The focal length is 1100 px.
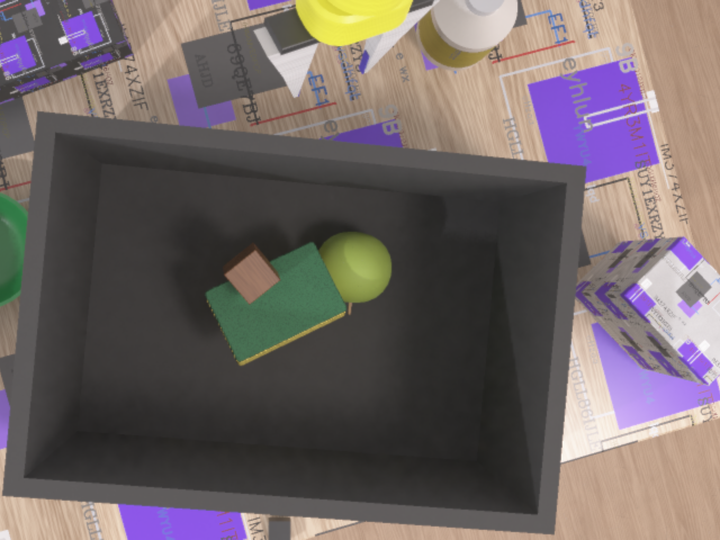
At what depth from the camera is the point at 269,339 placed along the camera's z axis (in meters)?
0.879

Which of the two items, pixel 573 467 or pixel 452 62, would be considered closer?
pixel 452 62

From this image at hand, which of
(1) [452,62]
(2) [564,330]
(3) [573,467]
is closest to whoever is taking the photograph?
(2) [564,330]

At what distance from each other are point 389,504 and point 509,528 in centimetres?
8.6

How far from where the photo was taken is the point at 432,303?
981 millimetres

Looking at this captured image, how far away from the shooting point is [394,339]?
97.8 cm

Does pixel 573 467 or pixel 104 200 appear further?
pixel 573 467

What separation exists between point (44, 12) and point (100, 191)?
0.158m

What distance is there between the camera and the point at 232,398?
0.965 m

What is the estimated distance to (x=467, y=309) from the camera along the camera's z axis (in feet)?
3.228

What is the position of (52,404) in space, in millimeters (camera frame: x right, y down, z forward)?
(-230, 101, 819)

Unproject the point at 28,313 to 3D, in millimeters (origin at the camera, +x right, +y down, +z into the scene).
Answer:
(-223, 29, 737)

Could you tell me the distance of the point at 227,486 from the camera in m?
0.770

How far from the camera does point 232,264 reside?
858 mm

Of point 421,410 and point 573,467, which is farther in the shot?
point 573,467

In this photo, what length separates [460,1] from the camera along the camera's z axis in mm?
864

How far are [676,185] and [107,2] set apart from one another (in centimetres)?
52.7

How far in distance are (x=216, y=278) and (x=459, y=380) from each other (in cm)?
23.5

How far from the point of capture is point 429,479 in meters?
0.869

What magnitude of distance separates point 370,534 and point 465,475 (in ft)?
2.921

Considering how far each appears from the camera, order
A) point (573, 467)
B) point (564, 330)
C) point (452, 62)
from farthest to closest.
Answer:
point (573, 467) → point (452, 62) → point (564, 330)

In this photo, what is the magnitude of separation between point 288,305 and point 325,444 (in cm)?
15.5

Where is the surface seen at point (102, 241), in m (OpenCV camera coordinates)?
(-0.224, -0.025, 0.955)
